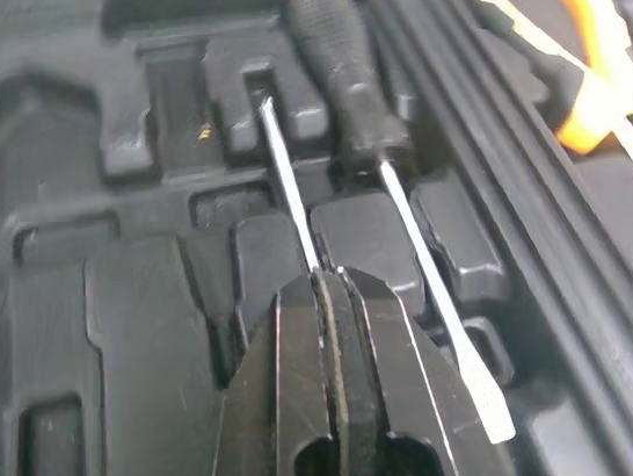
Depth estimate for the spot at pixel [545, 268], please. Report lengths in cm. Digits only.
10.7

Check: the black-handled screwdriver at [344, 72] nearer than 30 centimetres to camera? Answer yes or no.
Yes.

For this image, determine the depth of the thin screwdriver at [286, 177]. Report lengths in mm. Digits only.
124

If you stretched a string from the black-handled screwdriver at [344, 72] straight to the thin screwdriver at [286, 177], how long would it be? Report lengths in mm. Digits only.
39

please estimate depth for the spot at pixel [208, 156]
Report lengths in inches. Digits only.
5.3

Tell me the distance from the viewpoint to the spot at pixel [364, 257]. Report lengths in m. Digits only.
0.112

